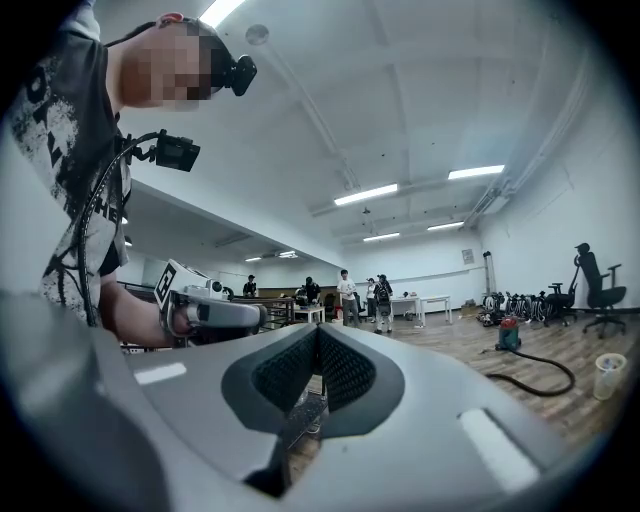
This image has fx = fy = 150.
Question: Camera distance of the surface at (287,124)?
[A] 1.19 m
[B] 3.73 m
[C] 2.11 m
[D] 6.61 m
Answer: C

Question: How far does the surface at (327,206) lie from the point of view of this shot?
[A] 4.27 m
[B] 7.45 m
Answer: A

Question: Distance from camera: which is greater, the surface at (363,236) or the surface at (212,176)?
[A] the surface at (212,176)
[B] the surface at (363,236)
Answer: B

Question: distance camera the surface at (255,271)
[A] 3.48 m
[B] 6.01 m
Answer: B

